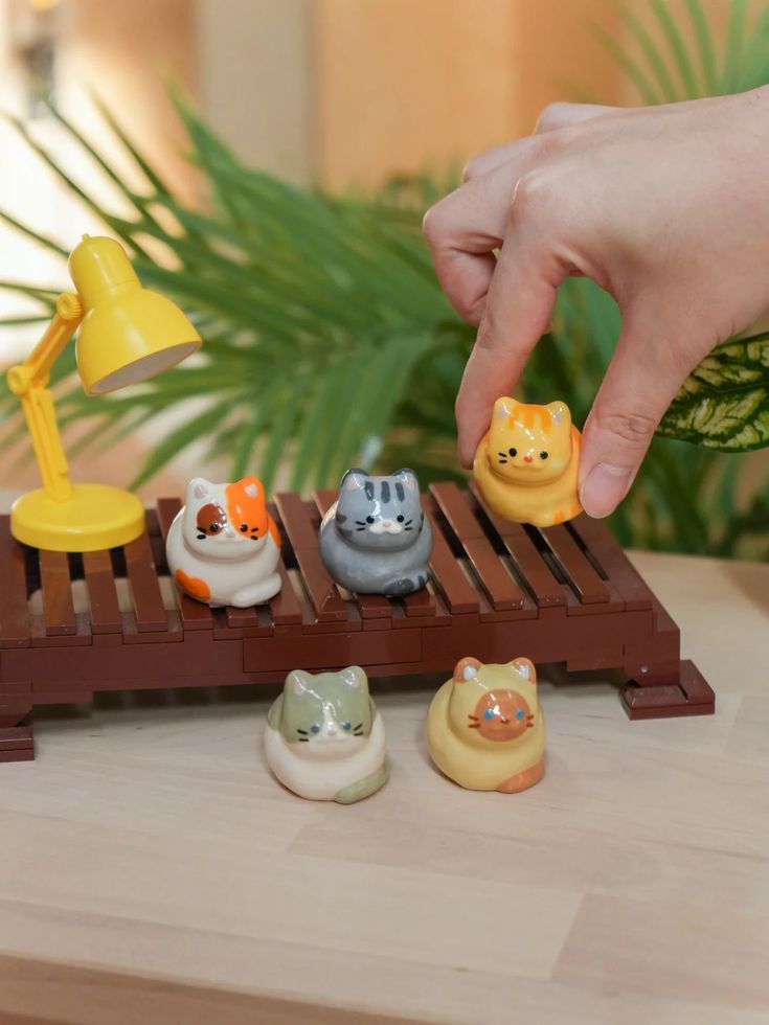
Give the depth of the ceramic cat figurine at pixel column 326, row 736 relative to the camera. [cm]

50.6

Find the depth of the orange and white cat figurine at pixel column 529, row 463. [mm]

543

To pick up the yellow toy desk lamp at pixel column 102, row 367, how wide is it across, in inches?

1.7

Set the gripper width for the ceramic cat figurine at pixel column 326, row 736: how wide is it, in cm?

2.9

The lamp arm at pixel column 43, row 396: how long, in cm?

5.4

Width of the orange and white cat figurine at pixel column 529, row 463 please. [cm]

2.7

